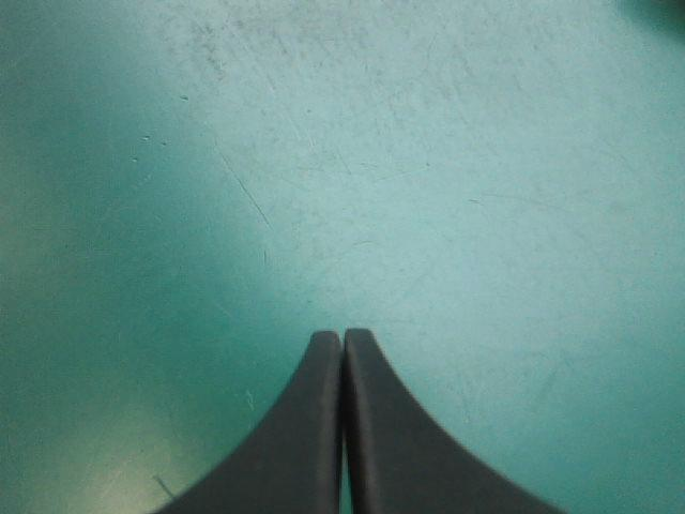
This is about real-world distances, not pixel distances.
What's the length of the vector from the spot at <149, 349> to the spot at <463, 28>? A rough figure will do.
around 24 cm
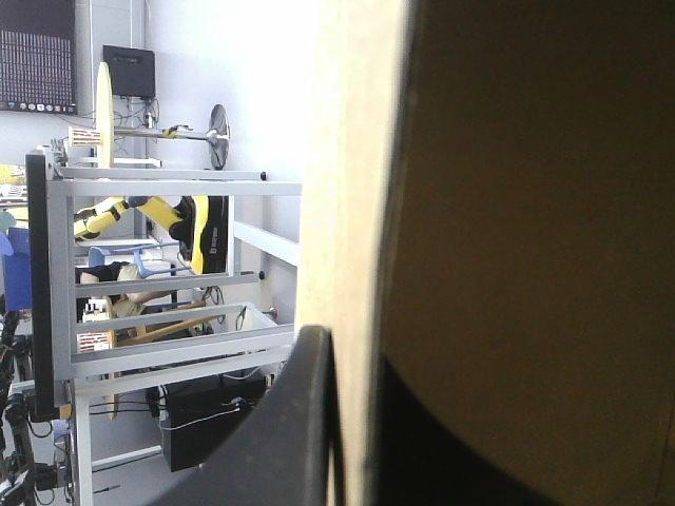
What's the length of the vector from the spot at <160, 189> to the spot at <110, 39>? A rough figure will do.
around 318 cm
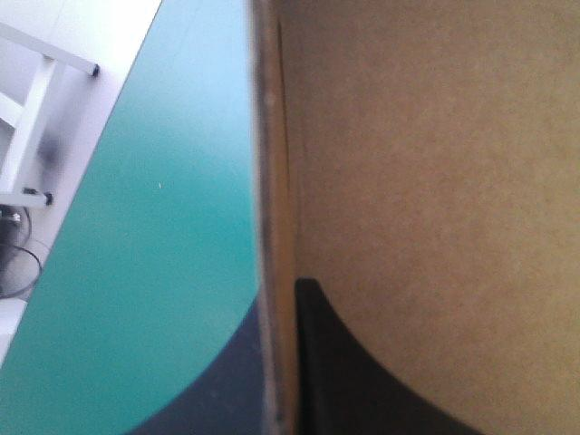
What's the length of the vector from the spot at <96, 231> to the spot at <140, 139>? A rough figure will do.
around 11 cm
